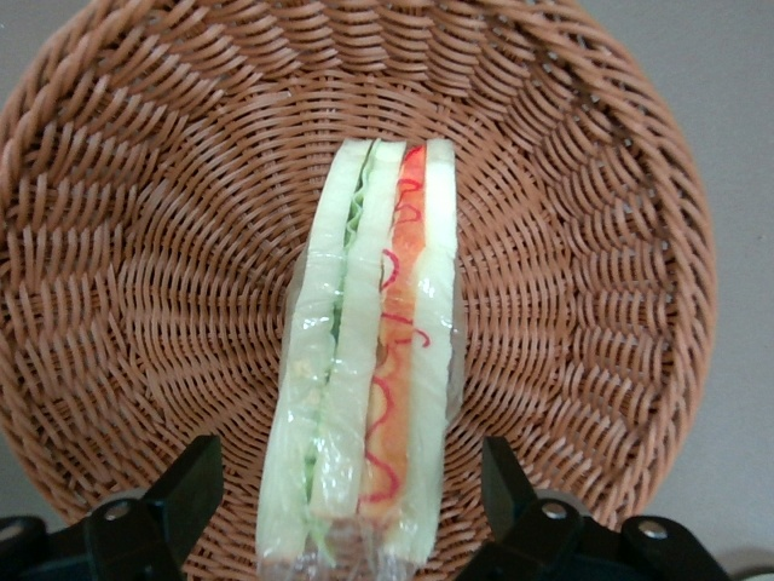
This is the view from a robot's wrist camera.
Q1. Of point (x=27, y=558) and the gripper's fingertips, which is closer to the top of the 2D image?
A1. the gripper's fingertips

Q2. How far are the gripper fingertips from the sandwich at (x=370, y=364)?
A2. 4.3 cm

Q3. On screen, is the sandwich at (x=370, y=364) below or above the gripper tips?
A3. above

